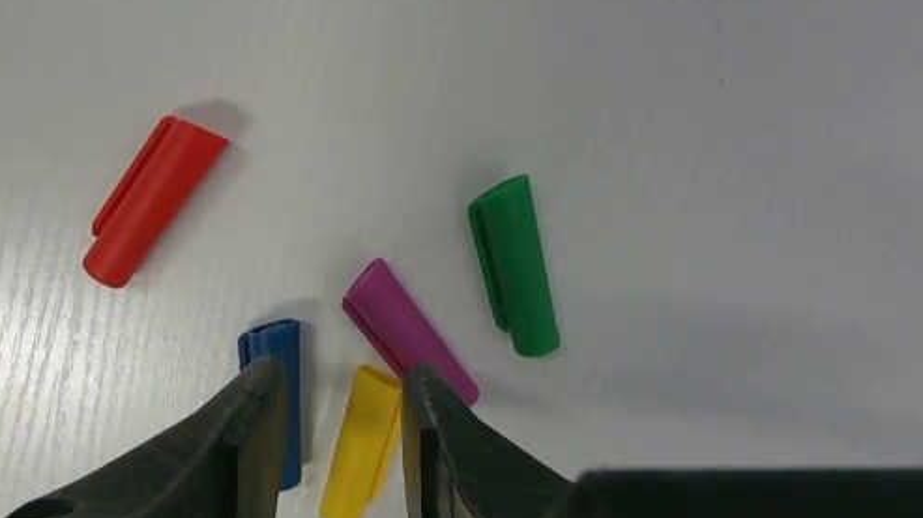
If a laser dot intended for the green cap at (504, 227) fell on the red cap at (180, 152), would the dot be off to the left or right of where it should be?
left

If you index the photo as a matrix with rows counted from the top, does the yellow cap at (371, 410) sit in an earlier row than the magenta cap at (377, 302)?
no

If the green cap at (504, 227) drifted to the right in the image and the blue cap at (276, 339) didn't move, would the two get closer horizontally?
no

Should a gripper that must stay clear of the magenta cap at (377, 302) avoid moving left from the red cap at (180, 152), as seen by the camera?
no

